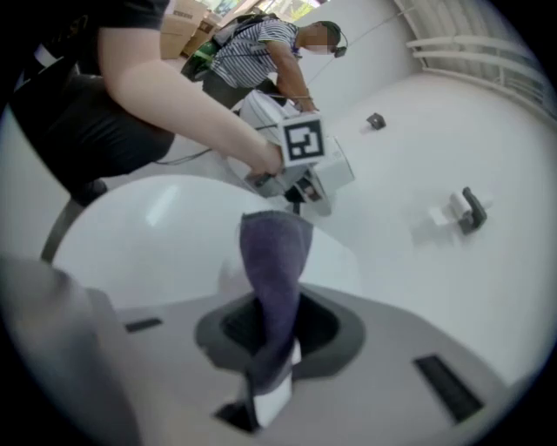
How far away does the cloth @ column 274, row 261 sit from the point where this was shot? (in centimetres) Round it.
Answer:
The camera is 9 cm from the cloth @ column 274, row 261.
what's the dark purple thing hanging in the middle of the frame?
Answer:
It looks like a piece of dark purple cloth.
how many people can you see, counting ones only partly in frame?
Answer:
two people
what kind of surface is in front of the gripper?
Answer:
It's a smooth, shiny white surface with a rounded edge.
